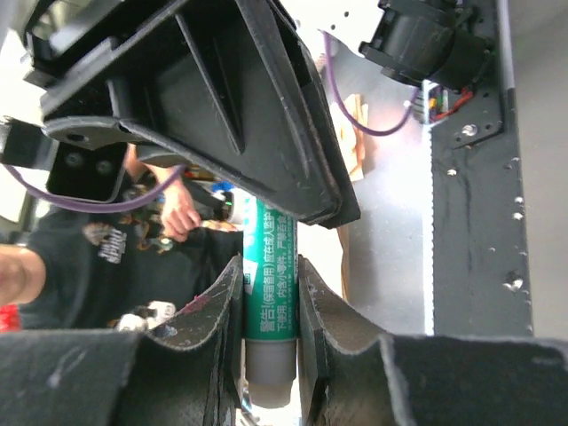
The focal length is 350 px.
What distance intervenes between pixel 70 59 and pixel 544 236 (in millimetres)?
394

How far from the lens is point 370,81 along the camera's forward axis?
641 millimetres

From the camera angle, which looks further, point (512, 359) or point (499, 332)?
point (499, 332)

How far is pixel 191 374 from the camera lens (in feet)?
0.17

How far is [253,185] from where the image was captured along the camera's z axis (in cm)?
11.1

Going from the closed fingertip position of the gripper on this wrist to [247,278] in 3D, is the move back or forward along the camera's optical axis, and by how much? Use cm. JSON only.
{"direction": "back", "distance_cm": 3.1}

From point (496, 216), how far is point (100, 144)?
0.38 metres

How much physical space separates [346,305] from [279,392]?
4.0 centimetres

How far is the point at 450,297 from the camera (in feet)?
1.35

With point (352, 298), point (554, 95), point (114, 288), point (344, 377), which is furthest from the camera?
point (114, 288)

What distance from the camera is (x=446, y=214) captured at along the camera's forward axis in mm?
434

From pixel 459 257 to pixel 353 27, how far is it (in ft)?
0.94

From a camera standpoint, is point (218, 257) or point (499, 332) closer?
point (499, 332)

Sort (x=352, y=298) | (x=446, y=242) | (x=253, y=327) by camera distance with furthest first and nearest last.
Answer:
(x=352, y=298)
(x=446, y=242)
(x=253, y=327)

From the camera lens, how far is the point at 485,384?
3.1cm

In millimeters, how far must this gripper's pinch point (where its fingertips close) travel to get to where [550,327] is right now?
308

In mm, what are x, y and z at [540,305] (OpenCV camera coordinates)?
(242, 85, 325)

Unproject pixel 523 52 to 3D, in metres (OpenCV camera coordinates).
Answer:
(0.261, -0.178, 0.375)

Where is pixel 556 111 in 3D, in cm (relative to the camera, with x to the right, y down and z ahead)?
(26.6, -10.2, 33.5)

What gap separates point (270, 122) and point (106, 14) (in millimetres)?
70

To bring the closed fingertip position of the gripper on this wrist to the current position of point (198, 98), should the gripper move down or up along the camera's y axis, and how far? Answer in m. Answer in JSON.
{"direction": "up", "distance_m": 0.061}

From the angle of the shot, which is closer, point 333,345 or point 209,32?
point 333,345

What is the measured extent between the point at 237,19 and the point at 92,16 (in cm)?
5.3

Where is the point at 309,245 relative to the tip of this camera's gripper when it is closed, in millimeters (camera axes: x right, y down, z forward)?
(56, 40, 564)

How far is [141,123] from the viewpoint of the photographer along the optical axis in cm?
12.7

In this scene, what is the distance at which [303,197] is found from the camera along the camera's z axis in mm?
104

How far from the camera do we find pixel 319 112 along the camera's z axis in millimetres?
136
